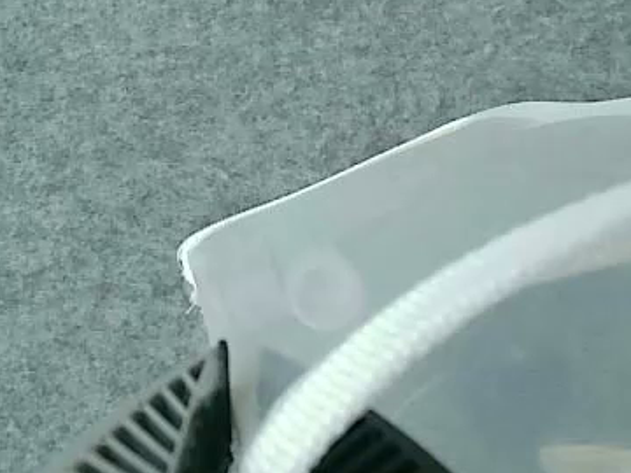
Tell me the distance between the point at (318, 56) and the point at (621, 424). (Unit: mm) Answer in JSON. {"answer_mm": 181}
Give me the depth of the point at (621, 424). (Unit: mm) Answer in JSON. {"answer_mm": 191}
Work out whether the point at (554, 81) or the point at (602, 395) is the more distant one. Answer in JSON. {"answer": "point at (554, 81)"}
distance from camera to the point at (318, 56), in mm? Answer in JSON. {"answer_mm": 310}
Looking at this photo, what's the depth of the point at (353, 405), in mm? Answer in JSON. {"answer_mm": 86}
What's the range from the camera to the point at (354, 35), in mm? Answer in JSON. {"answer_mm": 311}
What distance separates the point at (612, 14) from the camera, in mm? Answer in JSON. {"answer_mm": 300}
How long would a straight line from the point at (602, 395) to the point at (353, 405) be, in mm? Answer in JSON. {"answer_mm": 128}
